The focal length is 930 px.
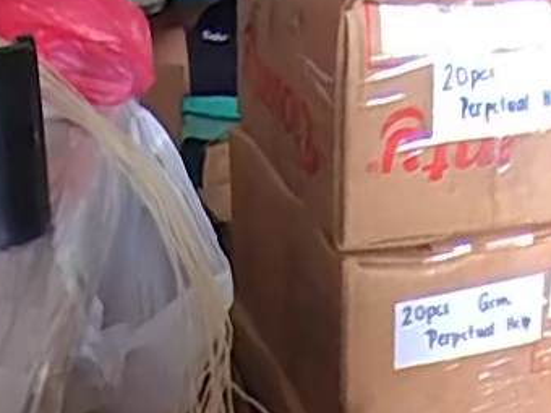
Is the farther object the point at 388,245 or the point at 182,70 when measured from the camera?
the point at 182,70

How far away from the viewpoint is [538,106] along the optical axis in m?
0.764

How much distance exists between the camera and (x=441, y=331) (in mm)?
831

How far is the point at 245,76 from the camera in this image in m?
1.064

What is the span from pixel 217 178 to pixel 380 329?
100.9 cm

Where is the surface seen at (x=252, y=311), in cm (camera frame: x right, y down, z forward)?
(-2.5, 11.5, 102.3)

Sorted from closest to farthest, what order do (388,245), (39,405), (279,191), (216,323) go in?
(39,405), (216,323), (388,245), (279,191)

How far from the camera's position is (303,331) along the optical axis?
987mm

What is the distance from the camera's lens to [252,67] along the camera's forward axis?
40.06 inches

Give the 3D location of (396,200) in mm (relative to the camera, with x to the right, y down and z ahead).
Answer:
(100, -5, 770)

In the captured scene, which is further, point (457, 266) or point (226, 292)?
point (457, 266)

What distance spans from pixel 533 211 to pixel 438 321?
12.9cm

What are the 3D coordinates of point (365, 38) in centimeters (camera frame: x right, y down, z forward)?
(6.9, -13.0, 70.9)

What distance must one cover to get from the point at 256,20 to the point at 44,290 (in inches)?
23.42

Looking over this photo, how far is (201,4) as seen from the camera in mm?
1823

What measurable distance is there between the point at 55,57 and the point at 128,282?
208mm

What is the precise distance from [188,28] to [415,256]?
3.700ft

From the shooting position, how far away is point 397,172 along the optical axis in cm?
76.1

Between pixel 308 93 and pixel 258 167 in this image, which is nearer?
pixel 308 93

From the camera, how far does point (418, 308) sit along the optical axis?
81.5cm

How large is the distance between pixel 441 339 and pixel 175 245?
293mm

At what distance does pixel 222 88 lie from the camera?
189.3 centimetres

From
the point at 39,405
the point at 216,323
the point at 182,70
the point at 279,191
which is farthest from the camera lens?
the point at 182,70
